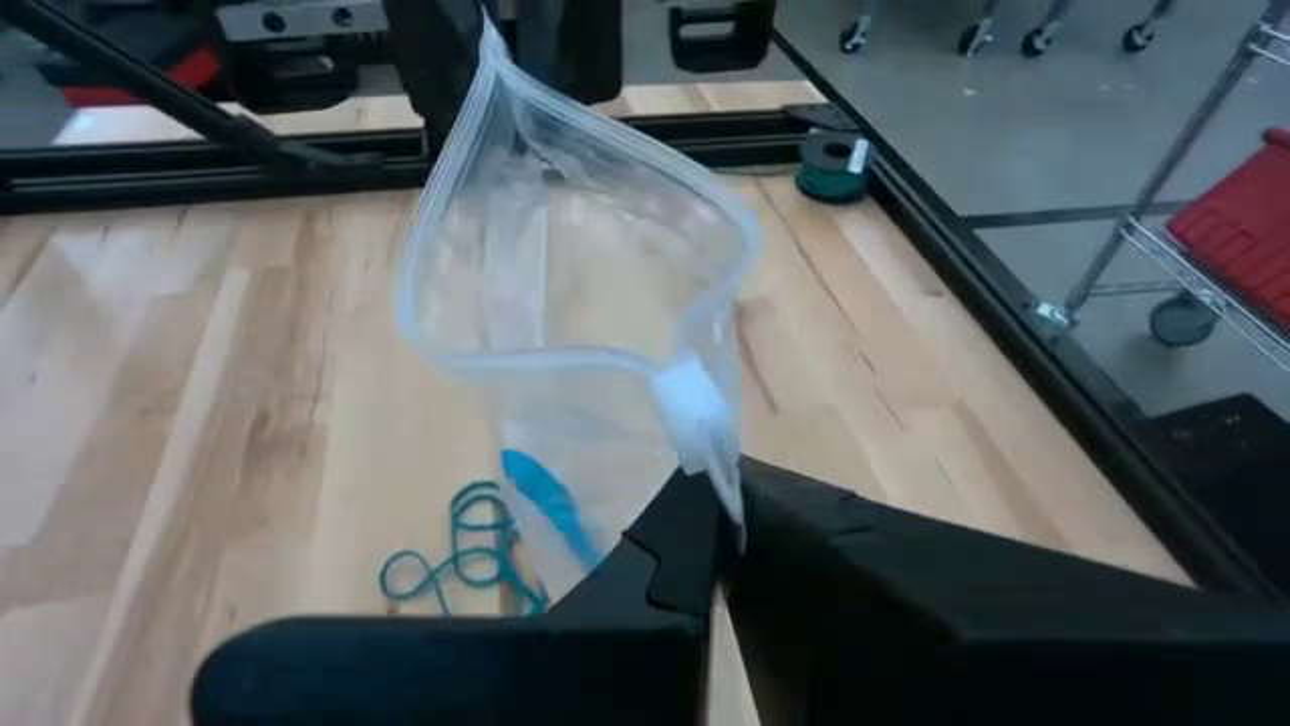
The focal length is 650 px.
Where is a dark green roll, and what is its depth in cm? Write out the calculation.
Position in the image: (835, 152)
Edge pixels: (830, 203), (834, 134)
Apparent span = sqrt((834 - 830)^2 + (203 - 134)^2) = 69 px
Physical span ≈ 6.5 cm
Distance = focal length * physical span / apparent span = 650 * 6.5 / 69 = 61.2 cm
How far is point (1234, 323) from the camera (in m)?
1.077
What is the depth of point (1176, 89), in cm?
264.2
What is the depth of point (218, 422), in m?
0.378
